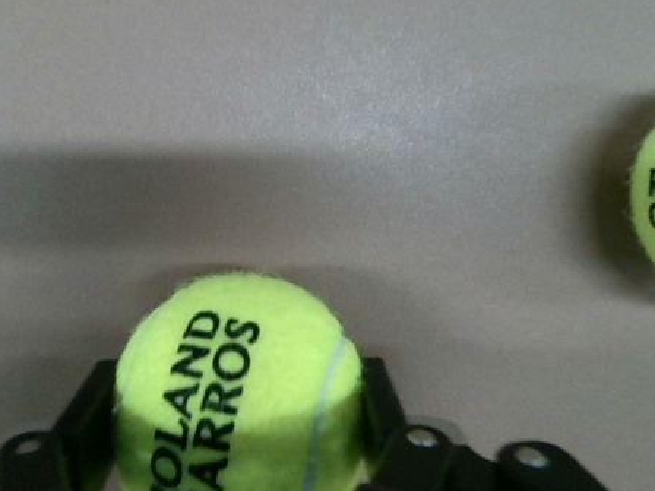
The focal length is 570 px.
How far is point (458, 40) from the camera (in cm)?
17.4
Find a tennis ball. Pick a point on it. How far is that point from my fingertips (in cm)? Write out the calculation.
Where the fingertips would meet: pixel (241, 387), depth ≈ 16.4 cm
Tennis ball: pixel (237, 376), depth ≈ 12.1 cm
Forward = object depth - fingertip depth = 12.1 - 16.4 = -4.3 cm
Right of the fingertips ≈ 0.2 cm
Down from the fingertips ≈ -1.8 cm
Straight-line distance = sqrt(forward^2 + right^2 + down^2) = sqrt((-4.3)^2 + 0.2^2 + (-1.8)^2) = 4.7 cm
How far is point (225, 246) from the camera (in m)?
0.174
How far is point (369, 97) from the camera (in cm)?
17.4
